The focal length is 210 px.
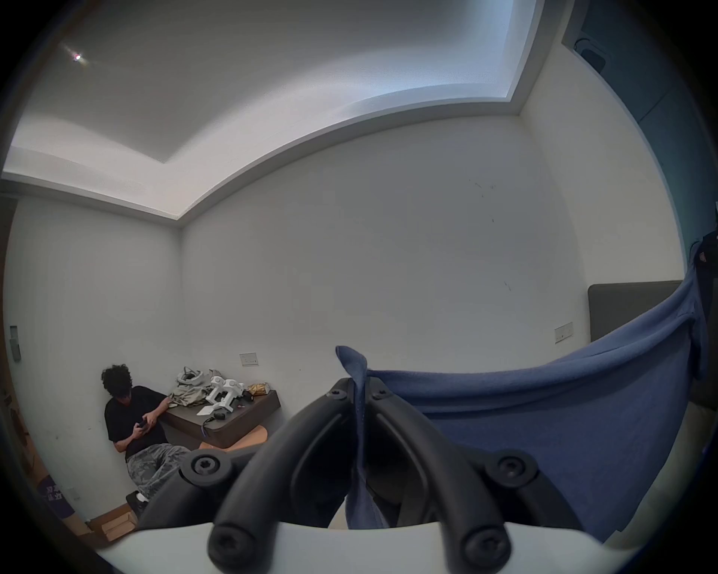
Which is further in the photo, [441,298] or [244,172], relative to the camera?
[244,172]

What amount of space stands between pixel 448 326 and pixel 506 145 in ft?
4.257

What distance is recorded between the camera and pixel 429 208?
3.725ft

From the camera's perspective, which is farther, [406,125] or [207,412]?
[406,125]

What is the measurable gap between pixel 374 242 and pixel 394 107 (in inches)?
36.99

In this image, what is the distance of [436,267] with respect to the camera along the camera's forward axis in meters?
1.123

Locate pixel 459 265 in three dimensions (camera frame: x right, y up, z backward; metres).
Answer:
(0.559, 0.127, -1.093)

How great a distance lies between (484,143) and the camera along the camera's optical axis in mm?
1046

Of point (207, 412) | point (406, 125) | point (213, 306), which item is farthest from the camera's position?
point (213, 306)

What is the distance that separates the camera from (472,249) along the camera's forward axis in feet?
3.534

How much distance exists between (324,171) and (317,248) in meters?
0.547

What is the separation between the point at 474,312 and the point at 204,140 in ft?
7.461

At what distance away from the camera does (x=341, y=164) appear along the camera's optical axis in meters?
1.265

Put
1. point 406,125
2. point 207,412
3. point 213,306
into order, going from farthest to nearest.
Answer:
point 213,306 → point 406,125 → point 207,412

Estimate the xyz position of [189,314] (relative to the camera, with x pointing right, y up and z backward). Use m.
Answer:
(-1.608, -0.255, -1.589)

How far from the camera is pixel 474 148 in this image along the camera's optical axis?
41.91 inches

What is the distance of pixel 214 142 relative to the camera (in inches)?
46.05

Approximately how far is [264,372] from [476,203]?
1794mm

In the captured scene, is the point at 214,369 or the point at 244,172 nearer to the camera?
the point at 244,172

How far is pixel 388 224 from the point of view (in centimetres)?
118.8

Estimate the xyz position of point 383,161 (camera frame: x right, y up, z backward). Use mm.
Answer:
(153, 807, -1203)

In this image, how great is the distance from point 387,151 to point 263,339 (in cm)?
152.3

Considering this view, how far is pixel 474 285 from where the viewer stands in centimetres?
107.2
